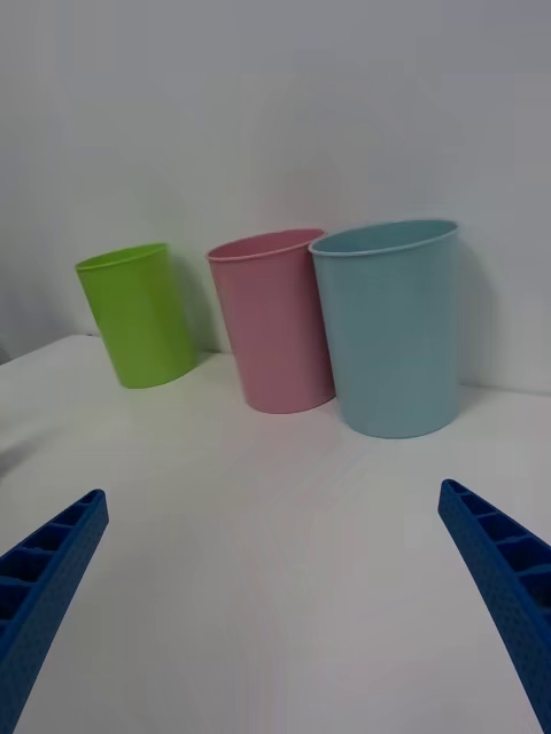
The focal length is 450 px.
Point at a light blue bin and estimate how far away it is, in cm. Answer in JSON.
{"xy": [389, 312], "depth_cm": 43.6}
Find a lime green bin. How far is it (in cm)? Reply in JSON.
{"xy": [137, 304], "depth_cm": 70.5}
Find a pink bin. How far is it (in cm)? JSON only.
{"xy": [270, 302], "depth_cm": 52.6}
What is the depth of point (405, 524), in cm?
40.4
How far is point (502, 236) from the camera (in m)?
0.468
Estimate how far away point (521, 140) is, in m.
0.416
